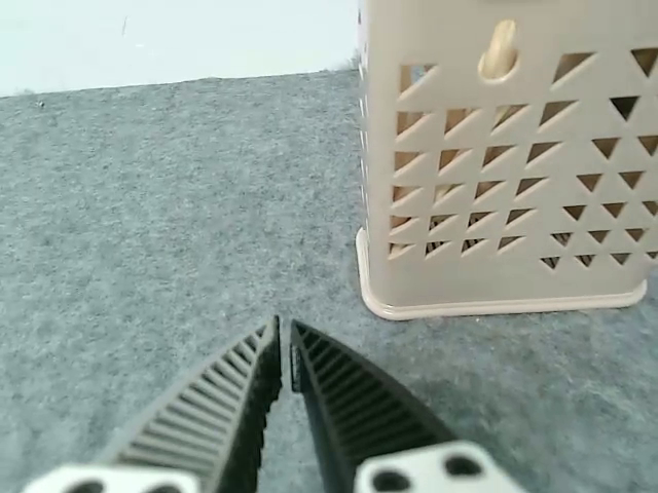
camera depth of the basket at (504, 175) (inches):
6.2
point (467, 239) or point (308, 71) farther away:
point (308, 71)
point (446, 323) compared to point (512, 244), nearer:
point (512, 244)
